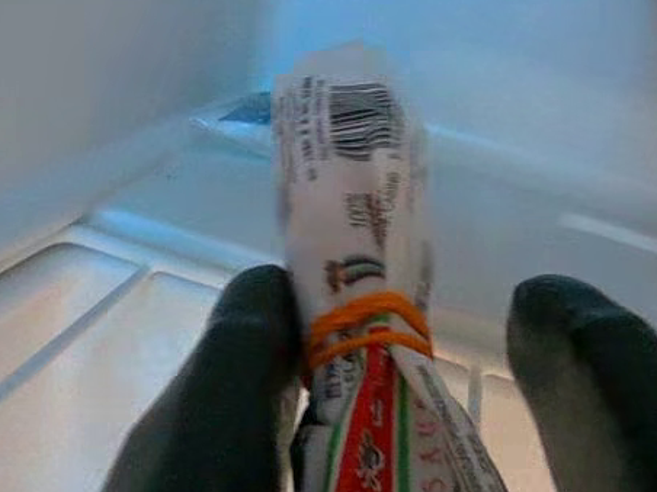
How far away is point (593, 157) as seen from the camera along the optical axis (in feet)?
0.836

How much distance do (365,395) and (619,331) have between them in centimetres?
3.4

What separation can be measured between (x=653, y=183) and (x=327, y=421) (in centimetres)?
23.3

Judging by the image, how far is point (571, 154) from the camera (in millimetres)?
257

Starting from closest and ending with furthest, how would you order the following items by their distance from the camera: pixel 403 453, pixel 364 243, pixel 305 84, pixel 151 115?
1. pixel 403 453
2. pixel 364 243
3. pixel 305 84
4. pixel 151 115

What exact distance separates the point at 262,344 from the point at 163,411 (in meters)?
0.015

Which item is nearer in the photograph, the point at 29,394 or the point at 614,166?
the point at 29,394

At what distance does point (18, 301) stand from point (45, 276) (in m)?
0.011

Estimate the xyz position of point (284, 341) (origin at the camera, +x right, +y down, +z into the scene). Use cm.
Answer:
(-0.6, 1.3, 8.1)

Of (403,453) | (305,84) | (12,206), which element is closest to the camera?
(403,453)

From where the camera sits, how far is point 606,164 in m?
0.254

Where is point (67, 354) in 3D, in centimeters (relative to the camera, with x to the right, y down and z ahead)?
(-5.6, 2.3, 13.0)

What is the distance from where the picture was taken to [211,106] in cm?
24.8

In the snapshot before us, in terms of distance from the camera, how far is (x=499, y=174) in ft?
0.877

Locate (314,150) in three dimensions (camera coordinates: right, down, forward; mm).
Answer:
(-2, -17, 106)

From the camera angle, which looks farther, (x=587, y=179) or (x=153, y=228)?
(x=587, y=179)

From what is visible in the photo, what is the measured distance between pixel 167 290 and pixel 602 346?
0.110 meters

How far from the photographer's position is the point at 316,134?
0.108m

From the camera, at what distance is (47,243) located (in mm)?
159

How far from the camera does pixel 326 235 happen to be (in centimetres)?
9.5

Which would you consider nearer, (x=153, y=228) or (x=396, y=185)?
(x=396, y=185)

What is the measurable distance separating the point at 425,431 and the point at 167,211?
126mm

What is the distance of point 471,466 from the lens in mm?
70
